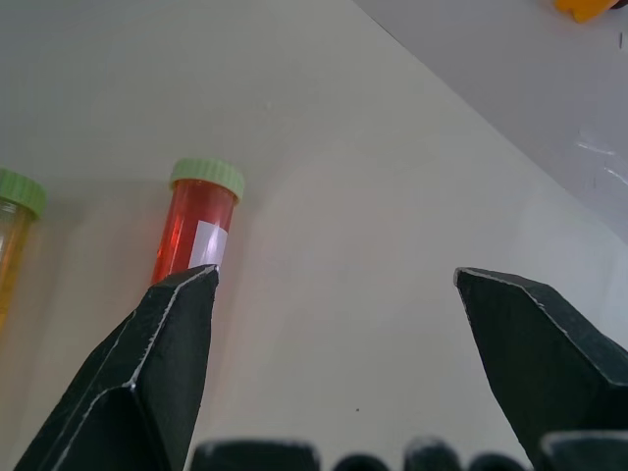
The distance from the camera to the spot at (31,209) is 16 cm.
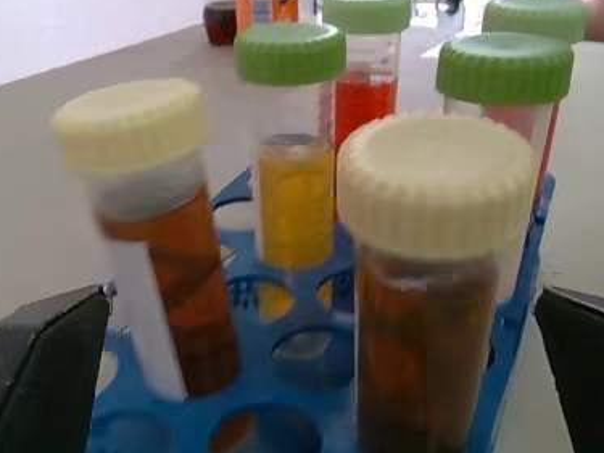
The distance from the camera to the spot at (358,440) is 14 cm.
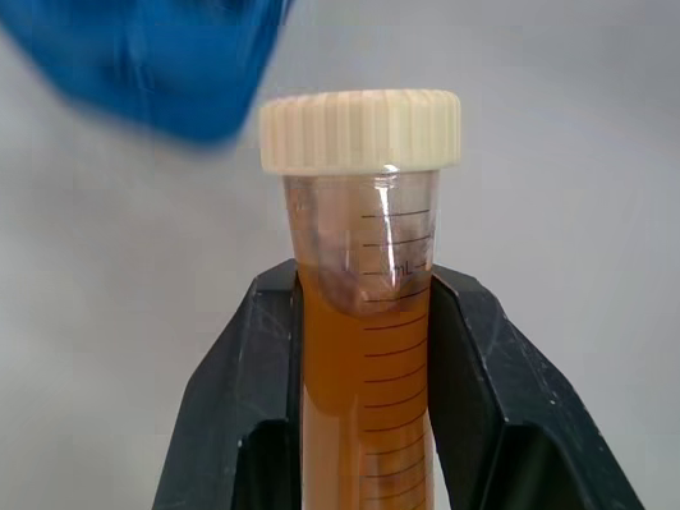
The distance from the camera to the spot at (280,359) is 7 cm.
